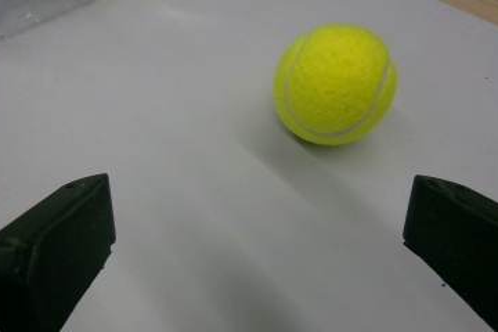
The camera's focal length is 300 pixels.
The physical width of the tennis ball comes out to 6 centimetres.
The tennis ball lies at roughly 14 centimetres from the camera.
